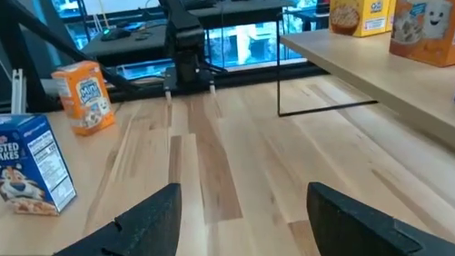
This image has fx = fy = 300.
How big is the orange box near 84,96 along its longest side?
Roughly 5.1 inches.
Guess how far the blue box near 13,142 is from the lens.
The camera is 12.5 inches from the blue box near 13,142.
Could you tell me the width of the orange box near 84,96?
Something like 3.2 inches.
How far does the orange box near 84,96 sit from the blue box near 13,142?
9.5 inches or so.
